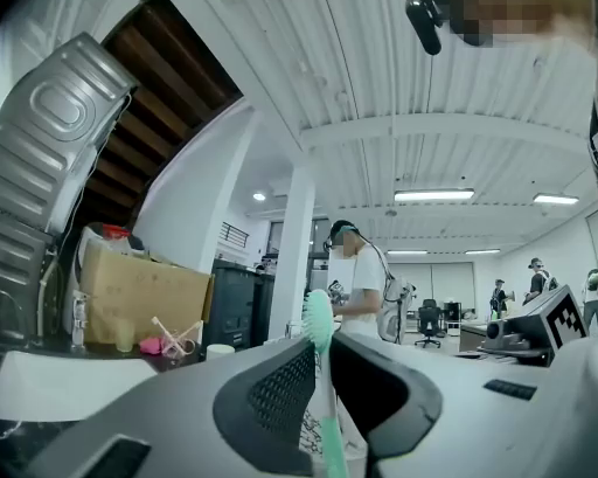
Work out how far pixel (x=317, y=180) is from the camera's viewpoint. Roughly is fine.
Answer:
223 centimeters
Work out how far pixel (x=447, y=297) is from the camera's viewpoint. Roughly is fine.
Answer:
375 centimeters
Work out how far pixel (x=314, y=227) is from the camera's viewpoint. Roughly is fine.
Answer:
569 centimeters
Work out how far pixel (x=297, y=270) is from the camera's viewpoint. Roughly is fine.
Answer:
165 centimeters
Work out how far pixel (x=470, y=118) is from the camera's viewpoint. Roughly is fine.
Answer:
104 centimeters
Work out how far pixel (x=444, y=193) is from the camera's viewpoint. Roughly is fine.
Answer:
180 centimeters
